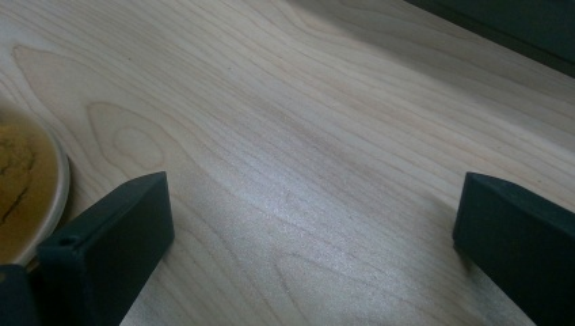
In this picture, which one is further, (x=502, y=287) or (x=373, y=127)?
(x=373, y=127)

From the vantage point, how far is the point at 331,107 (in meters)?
0.109

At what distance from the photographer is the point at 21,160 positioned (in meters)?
0.077

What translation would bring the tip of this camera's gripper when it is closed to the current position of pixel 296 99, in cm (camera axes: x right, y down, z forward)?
(-0.5, -3.0, -0.1)

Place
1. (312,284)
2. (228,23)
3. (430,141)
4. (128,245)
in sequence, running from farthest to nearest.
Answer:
(228,23)
(430,141)
(312,284)
(128,245)

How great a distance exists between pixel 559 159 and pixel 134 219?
0.427 ft

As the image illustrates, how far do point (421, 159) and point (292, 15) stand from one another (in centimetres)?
8.5

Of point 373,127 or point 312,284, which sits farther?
point 373,127

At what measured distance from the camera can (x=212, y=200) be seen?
0.307ft

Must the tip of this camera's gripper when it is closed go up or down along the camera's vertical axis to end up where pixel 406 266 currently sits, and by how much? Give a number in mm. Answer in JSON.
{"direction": "down", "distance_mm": 23}

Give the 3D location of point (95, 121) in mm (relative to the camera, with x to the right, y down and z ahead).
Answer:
(-71, -15, 108)

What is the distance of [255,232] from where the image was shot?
89 millimetres

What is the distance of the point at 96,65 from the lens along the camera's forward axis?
0.397 feet

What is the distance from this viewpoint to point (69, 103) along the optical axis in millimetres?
112

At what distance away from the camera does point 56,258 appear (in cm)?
4.9

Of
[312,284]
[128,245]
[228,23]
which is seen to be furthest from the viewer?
[228,23]

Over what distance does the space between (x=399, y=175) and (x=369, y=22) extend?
75 millimetres

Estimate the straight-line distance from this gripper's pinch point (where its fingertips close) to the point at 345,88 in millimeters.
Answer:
38

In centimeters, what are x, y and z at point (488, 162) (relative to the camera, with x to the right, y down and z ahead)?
(6.8, 0.0, 9.8)

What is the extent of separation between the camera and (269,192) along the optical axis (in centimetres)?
9.4

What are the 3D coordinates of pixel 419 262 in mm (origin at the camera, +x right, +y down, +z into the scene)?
(38, 29, 84)

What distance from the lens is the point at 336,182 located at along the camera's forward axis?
0.314 feet

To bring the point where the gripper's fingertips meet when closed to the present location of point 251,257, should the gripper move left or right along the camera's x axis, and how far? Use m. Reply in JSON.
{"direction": "left", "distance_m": 0.019}

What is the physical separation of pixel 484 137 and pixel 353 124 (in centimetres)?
4.6

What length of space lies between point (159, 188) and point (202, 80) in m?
0.058

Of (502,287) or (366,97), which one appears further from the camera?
(366,97)

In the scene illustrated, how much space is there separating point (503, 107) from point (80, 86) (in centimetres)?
16.3
